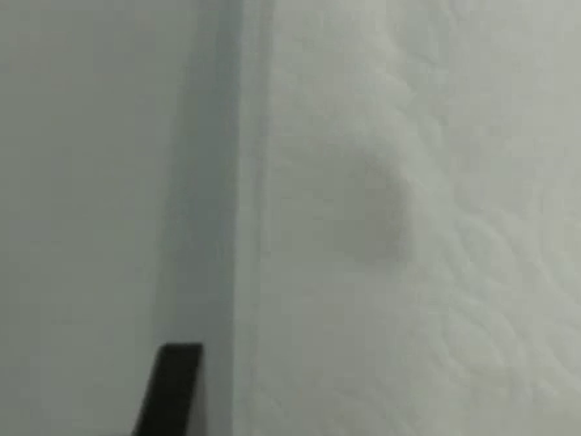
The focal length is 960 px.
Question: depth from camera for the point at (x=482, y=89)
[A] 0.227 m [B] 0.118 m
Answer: [A]

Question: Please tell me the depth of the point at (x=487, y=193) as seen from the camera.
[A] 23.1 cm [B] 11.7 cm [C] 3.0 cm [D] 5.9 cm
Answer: [A]

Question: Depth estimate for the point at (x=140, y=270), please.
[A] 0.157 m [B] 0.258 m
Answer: [B]

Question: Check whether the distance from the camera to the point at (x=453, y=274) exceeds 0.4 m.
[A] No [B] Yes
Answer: [A]

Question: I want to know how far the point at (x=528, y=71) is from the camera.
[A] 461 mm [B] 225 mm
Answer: [B]

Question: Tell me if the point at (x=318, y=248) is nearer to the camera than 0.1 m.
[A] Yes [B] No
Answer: [B]

